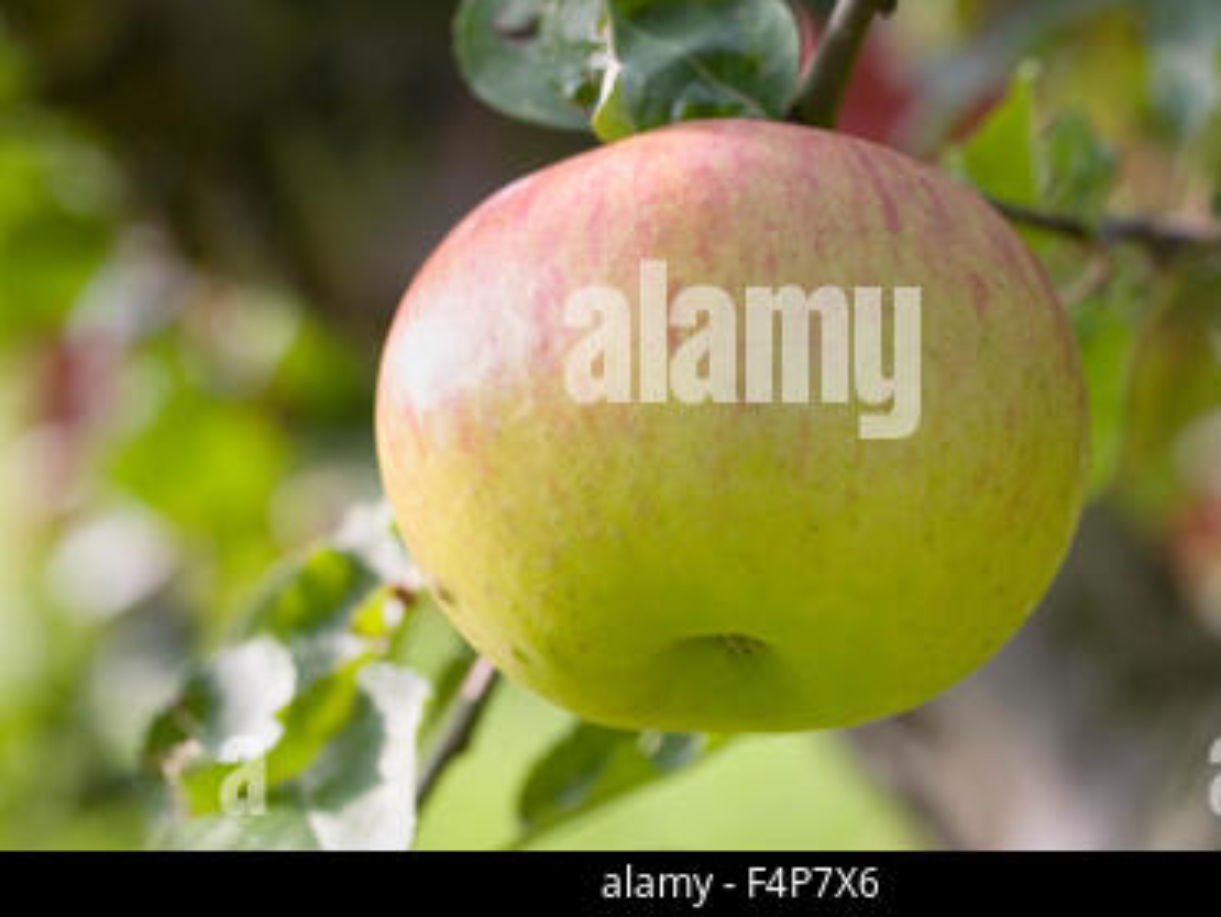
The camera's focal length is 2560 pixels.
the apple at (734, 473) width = 3.2 inches
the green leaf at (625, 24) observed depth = 13.3 inches
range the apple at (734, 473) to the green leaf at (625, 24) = 3.1 inches
